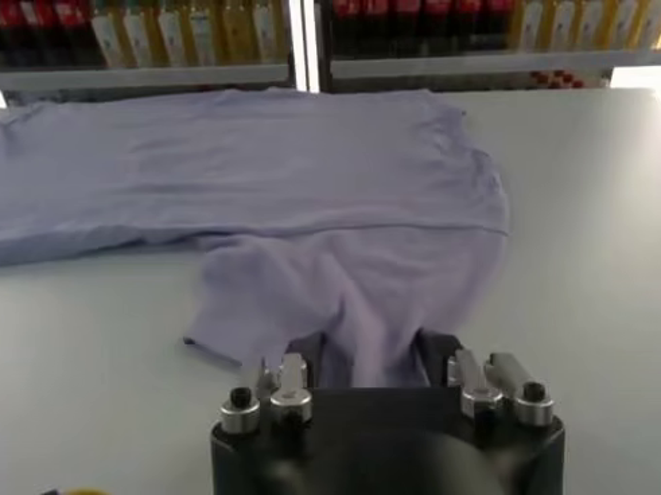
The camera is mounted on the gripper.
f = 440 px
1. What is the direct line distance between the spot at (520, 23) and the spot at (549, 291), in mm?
Roughly 935 mm.
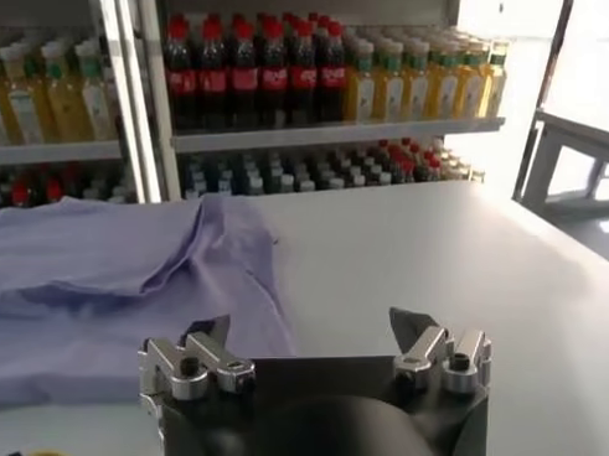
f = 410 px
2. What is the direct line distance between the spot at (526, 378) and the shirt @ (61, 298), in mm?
Roughly 342 mm.
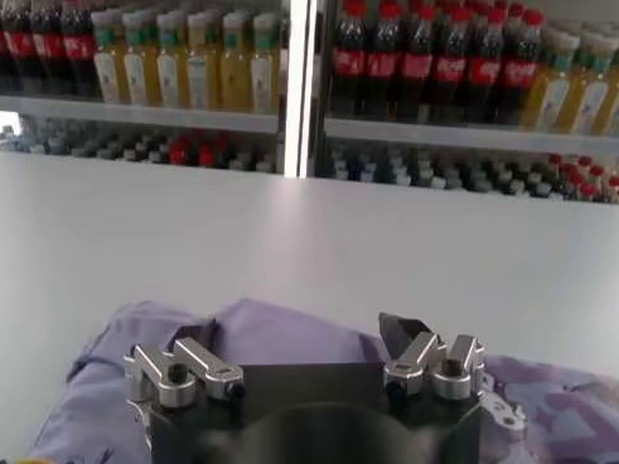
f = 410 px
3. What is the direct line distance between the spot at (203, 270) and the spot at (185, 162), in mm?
Roughly 827 mm.
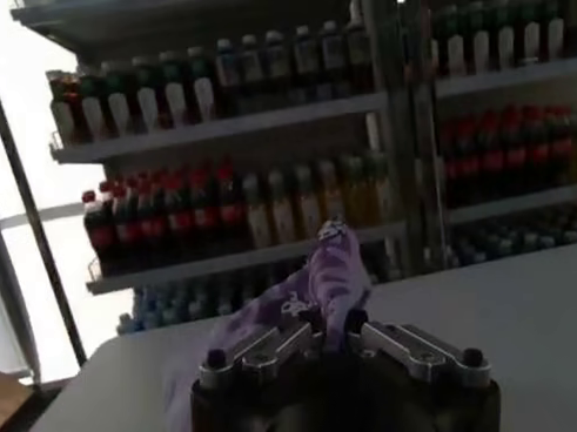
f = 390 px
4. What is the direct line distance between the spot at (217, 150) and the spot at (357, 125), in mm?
Roughly 507 mm.
